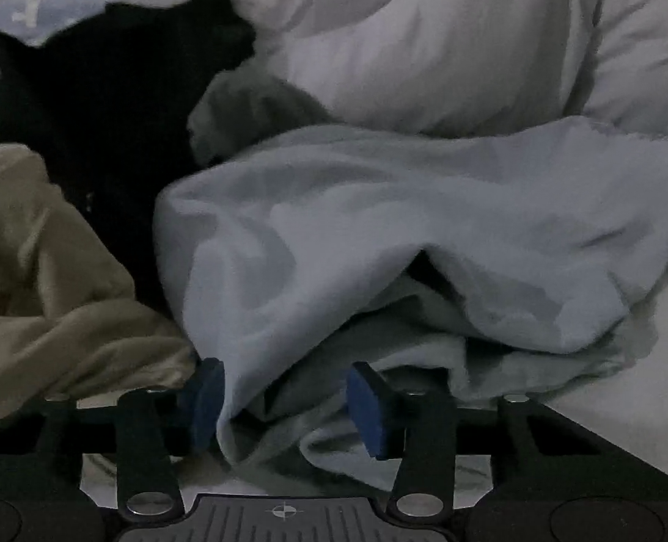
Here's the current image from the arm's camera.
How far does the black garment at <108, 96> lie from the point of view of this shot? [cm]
34.4 centimetres.
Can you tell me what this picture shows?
A dark gripper with two blue-tipped fingers faces a heap of crumpled grey, black and tan cloth on a white surface, with pale, pillow-like shapes behind.
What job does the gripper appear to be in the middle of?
It seems to be reaching in to pick up or sort rumpled pieces of fabric.
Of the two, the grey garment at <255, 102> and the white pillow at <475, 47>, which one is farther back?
The white pillow.
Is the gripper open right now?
Yes, it's open.
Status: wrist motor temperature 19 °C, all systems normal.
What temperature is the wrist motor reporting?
The wrist motor is reporting 19 °C.
